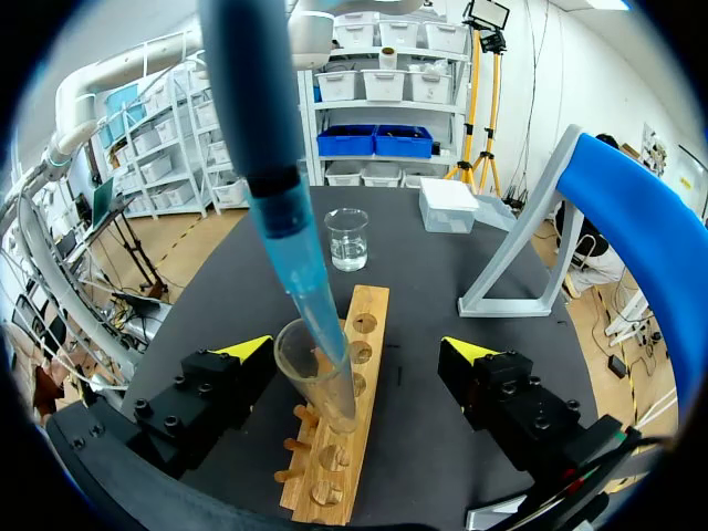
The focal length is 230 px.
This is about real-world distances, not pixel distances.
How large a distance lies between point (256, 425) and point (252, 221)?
44.5 centimetres

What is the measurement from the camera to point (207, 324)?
0.966 ft

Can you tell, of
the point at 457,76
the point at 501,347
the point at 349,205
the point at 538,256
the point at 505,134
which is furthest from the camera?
the point at 505,134

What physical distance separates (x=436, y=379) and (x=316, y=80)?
195.7 cm

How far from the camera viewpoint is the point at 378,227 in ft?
1.550

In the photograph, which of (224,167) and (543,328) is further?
(224,167)

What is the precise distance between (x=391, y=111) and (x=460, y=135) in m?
0.679

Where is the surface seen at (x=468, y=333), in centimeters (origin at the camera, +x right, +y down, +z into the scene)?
(14.7, 10.1, 27.6)

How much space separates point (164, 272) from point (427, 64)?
8.399 feet

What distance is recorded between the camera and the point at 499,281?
1.123ft

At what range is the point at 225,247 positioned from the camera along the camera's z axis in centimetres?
44.3

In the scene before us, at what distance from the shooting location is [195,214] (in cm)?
227.2

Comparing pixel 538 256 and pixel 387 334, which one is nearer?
pixel 387 334

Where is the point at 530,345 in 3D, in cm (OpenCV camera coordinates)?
(24.1, 12.3, 24.4)

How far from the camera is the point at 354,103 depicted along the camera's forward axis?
1397mm

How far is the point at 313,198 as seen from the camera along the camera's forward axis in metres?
0.592

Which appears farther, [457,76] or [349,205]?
[457,76]

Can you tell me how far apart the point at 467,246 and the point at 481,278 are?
0.542ft

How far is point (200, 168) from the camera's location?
6.756 feet

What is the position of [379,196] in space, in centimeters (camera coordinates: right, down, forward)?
(5.5, -15.8, 57.9)

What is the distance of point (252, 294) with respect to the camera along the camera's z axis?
34.3 cm

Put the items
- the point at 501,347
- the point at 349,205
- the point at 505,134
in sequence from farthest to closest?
the point at 505,134 → the point at 349,205 → the point at 501,347

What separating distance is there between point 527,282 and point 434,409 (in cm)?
27.9
